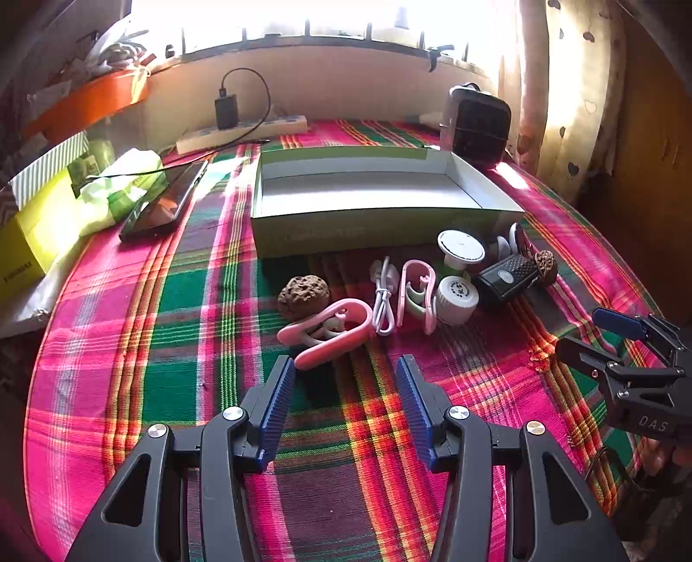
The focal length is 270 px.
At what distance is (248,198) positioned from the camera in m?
0.250

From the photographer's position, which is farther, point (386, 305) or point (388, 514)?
point (386, 305)

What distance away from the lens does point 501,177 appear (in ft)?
1.211

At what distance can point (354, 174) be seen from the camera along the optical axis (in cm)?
29.0

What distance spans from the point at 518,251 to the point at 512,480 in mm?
184

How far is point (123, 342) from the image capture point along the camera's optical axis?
0.132 meters

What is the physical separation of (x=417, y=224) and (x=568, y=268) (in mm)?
189

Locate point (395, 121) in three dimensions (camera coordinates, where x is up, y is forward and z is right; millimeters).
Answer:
(430, 559, 124)

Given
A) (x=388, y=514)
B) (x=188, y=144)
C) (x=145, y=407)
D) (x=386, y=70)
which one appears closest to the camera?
(x=388, y=514)

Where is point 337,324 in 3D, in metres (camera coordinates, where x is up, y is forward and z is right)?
(-0.016, 0.141, -0.005)

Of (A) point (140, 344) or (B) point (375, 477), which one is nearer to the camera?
(B) point (375, 477)

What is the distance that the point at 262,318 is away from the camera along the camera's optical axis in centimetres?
15.5

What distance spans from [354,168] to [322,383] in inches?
9.94

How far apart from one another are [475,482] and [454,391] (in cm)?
8.6

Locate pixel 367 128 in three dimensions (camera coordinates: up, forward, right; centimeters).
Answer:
(35.4, 49.1, 4.6)

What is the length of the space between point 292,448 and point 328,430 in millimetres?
19

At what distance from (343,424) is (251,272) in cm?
12.0

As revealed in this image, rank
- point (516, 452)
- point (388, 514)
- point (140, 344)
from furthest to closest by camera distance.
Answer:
point (140, 344) → point (388, 514) → point (516, 452)

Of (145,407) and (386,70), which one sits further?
(386,70)

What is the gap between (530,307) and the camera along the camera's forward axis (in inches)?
6.79

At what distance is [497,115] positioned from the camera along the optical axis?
295 mm

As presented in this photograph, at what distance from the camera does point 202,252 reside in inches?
7.62

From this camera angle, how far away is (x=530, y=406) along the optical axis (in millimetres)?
120
